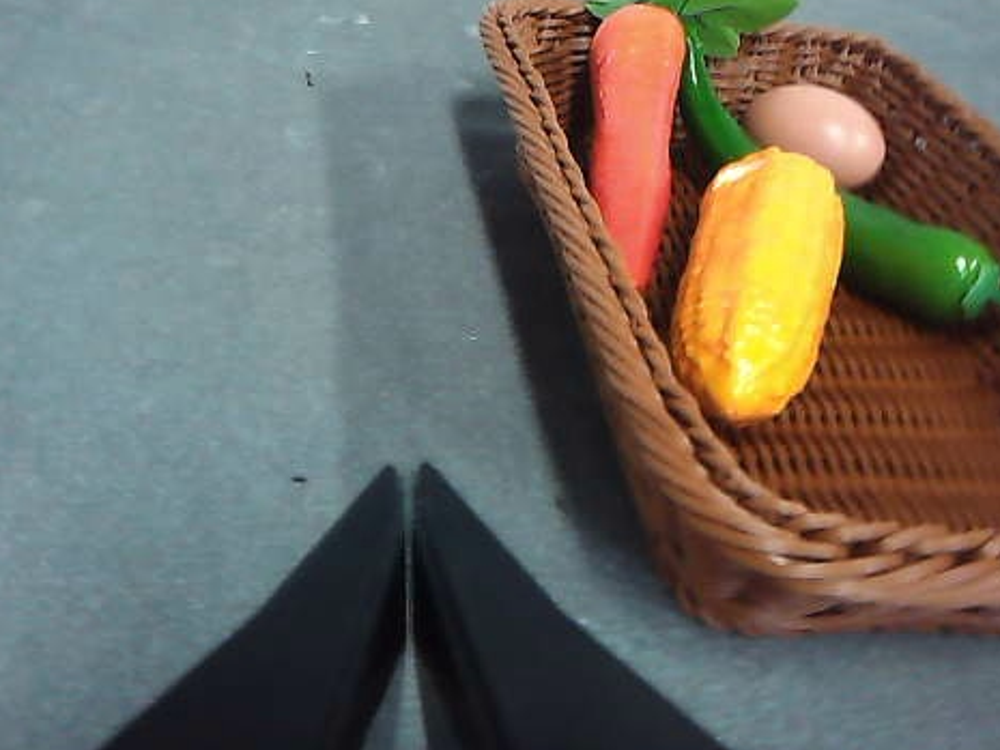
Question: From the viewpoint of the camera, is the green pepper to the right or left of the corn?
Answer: Right

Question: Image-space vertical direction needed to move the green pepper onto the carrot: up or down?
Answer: Up

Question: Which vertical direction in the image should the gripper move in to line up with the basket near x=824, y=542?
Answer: Down

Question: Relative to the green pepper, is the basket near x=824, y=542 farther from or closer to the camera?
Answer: Closer

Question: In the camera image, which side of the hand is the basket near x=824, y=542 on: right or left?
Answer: Right

